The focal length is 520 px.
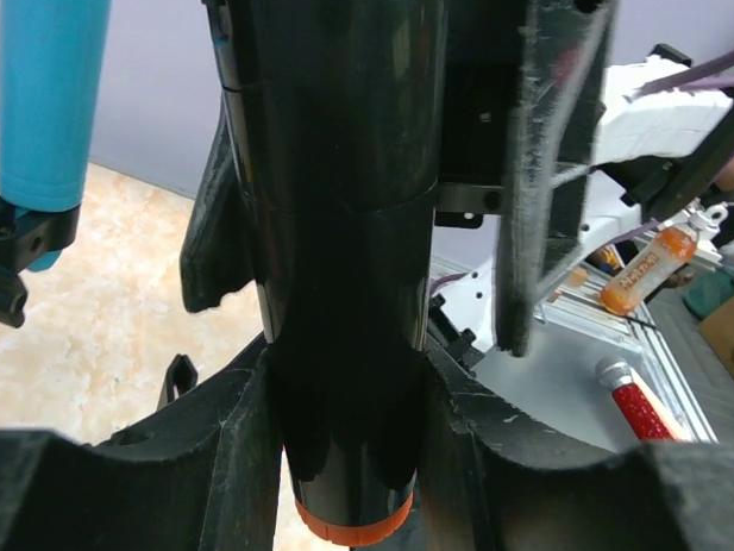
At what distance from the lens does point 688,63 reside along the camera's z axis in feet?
1.346

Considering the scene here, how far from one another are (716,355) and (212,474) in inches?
125.05

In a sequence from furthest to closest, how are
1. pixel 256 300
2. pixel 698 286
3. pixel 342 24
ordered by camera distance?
pixel 698 286 > pixel 256 300 > pixel 342 24

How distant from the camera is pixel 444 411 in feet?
0.298

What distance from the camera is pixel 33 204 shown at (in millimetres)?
196

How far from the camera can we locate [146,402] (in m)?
0.481

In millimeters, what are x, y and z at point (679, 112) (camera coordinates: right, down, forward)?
(219, -114, 367)

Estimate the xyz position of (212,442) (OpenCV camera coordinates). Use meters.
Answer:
(-0.022, 0.023, 0.071)

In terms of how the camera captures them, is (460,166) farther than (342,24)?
Yes

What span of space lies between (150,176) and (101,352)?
12.70 inches

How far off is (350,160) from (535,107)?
0.054 meters

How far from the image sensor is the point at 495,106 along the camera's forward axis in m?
0.156

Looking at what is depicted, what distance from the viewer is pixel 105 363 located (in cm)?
49.1

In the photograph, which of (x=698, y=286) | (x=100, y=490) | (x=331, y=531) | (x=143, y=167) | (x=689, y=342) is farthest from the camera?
(x=698, y=286)

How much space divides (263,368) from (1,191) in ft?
0.510

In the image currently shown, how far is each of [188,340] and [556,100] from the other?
50.6 centimetres

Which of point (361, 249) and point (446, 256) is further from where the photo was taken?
point (446, 256)

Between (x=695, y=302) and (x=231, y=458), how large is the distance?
3.382 m

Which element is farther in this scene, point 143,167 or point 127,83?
point 143,167

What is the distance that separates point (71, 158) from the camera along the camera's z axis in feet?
0.647

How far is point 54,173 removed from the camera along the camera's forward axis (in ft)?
0.638

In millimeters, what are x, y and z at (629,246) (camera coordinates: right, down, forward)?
(637, -69, 1268)

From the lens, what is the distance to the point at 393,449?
0.116m
